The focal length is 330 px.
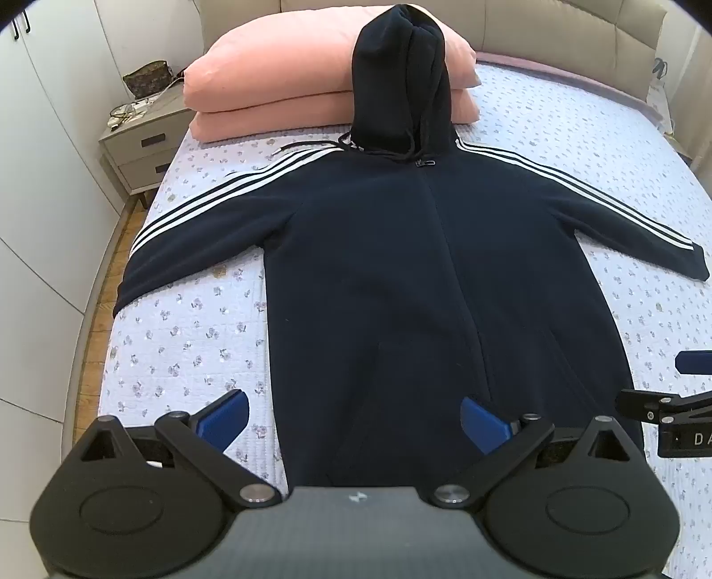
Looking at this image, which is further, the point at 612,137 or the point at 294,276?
the point at 612,137

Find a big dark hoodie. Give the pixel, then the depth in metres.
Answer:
(401, 267), 0.436 metres

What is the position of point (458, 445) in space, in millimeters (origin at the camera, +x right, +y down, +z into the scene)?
(112, 146, 333)

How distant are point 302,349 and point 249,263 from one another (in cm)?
15.4

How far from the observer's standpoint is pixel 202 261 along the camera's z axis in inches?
17.57

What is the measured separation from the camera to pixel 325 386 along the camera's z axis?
0.37 m

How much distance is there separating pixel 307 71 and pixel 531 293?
0.54m

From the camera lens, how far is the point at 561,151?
2.005ft

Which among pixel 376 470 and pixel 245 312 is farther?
pixel 245 312

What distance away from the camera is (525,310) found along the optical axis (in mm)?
413

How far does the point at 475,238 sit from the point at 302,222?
0.26 meters

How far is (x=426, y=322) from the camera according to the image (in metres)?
0.40

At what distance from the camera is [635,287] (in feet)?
1.43

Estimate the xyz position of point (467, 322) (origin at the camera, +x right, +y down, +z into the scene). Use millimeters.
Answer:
(139, 12, 401)

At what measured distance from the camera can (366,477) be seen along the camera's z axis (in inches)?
12.79

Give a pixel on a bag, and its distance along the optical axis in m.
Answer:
(149, 80), 0.972 m

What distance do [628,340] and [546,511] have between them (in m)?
0.52

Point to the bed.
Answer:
(187, 339)

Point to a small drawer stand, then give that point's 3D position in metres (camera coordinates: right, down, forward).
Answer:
(143,143), at (-0.849, -0.675, 0.986)

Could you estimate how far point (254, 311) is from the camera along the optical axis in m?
0.41

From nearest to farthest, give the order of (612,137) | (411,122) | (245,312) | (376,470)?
(376,470) < (245,312) < (411,122) < (612,137)
